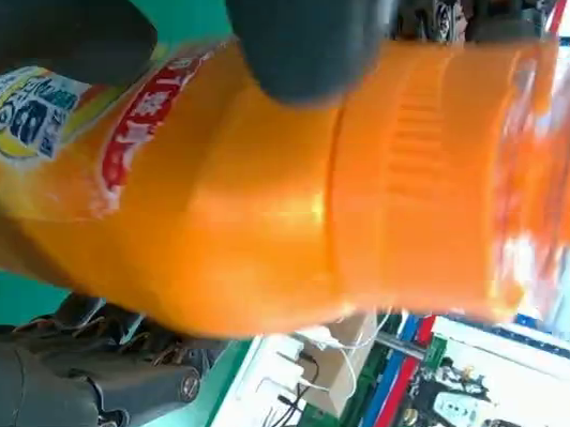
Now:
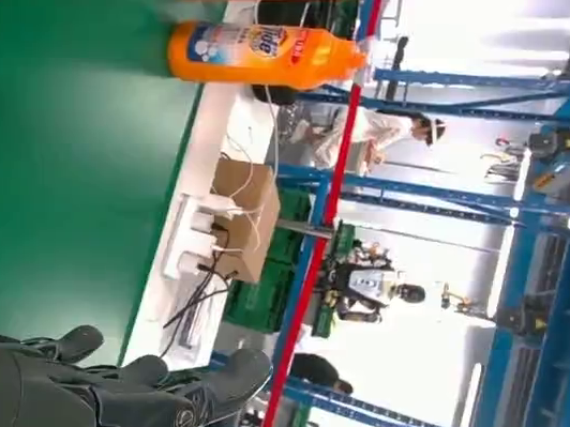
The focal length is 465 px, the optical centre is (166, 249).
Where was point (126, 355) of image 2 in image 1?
out of view
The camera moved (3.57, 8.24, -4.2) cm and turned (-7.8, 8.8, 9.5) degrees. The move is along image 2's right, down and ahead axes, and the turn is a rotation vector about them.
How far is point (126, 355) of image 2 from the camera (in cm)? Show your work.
In image 1: out of view, so can't triangulate
Depth by eye ≈ 80.3 cm
